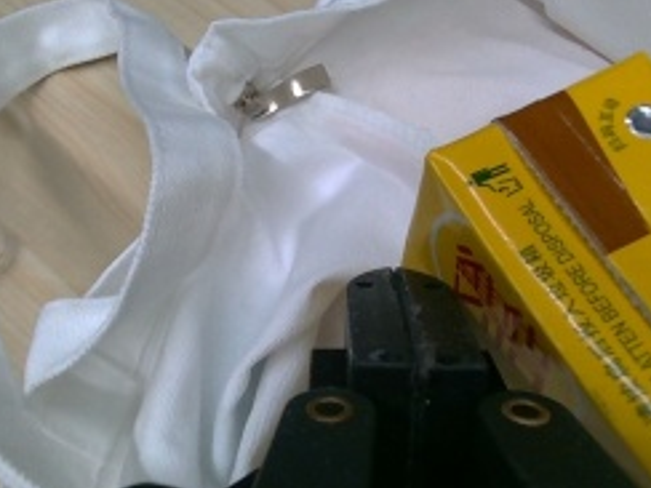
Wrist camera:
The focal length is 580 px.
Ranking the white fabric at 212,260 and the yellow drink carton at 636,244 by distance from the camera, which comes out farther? the white fabric
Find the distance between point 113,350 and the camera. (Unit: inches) 5.8 inches
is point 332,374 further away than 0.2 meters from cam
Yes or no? no
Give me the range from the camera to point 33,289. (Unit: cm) 18.9 centimeters
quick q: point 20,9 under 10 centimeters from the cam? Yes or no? no
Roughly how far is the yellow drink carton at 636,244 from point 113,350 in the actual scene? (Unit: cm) 12.1 centimeters
